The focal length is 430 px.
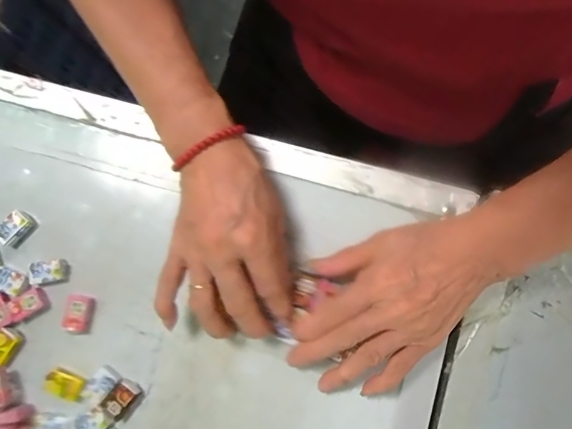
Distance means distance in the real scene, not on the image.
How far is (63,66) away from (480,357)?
842 millimetres

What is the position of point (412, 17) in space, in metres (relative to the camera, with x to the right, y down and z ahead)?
(0.075, -0.116, 0.252)

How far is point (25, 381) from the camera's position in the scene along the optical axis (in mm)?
334

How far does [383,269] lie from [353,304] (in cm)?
3.1

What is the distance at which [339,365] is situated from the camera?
30.3cm

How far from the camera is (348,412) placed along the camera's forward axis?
1.020 ft

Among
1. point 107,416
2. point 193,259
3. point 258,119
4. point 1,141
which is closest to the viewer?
point 193,259

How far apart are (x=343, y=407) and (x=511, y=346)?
13.1 centimetres

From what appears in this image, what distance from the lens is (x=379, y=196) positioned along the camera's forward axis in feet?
1.085

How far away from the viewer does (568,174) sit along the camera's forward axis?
268 millimetres

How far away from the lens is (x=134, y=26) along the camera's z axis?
11.06 inches

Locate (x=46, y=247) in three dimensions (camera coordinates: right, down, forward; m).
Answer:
(-0.188, 0.026, 0.344)

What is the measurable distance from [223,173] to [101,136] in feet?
0.423

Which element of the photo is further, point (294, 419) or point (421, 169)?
point (421, 169)

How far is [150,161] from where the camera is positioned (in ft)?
1.116

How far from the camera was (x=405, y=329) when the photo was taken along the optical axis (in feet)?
0.925

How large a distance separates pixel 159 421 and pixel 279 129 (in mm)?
295

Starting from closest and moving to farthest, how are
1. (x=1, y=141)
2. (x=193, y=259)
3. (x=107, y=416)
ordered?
(x=193, y=259), (x=107, y=416), (x=1, y=141)

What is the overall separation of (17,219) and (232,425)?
228 millimetres

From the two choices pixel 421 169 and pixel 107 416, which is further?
pixel 421 169

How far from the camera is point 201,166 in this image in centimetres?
29.2

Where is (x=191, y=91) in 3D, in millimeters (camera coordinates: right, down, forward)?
(-62, -81, 288)
